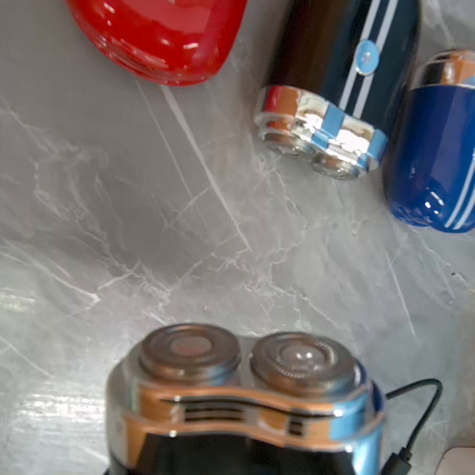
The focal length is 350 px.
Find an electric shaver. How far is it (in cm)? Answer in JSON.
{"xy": [242, 404], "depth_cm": 5.9}
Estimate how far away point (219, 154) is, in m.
0.148
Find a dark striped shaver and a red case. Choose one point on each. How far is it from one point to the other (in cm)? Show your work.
Dark striped shaver: at (341, 75), depth ≈ 12.3 cm
Red case: at (158, 22), depth ≈ 10.4 cm
Gap across the image ≈ 6.0 cm
Depth gap = 12.3 − 10.4 = 1.9 cm
Distance = √(gap across the image² + depth gap²) = √(6.0² + 1.9²) = 6.3 cm
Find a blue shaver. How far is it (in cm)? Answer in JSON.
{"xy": [453, 146], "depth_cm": 15.0}
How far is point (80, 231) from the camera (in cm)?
13.7
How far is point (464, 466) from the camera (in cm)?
23.8
